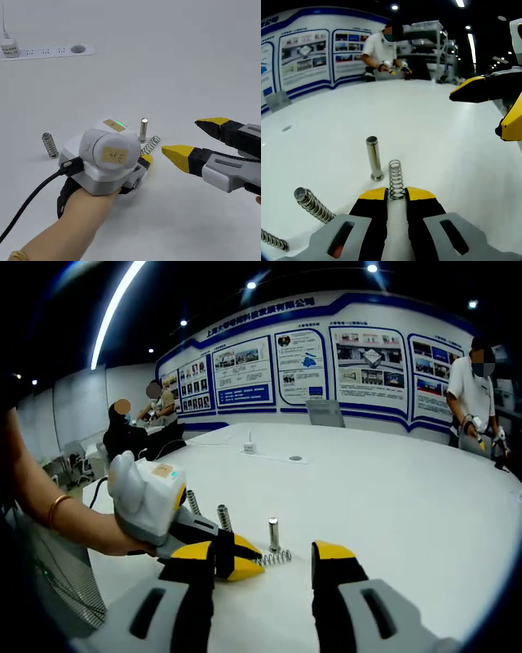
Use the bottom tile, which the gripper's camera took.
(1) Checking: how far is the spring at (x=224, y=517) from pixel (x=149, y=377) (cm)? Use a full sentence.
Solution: The distance separating the spring at (x=224, y=517) and pixel (x=149, y=377) is roughly 523 centimetres.
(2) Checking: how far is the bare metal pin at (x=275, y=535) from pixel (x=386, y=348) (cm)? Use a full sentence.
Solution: The distance separating the bare metal pin at (x=275, y=535) and pixel (x=386, y=348) is roughly 229 centimetres.
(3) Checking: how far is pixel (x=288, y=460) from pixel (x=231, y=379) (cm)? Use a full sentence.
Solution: The distance separating pixel (x=288, y=460) and pixel (x=231, y=379) is roughly 254 centimetres.
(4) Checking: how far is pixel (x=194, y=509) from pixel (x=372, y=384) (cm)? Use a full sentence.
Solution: The distance separating pixel (x=194, y=509) and pixel (x=372, y=384) is roughly 217 centimetres.
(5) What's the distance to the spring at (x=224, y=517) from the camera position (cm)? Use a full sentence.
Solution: The image puts the spring at (x=224, y=517) at a depth of 24 centimetres.
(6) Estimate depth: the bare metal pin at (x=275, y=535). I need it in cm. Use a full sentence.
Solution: In camera coordinates, the bare metal pin at (x=275, y=535) has a depth of 21 centimetres.
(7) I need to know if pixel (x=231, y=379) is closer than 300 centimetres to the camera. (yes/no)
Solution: Yes.
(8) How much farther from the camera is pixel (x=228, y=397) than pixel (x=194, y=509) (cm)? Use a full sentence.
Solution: Taking pixel (x=194, y=509) as the reference, pixel (x=228, y=397) is farther away by 246 centimetres.
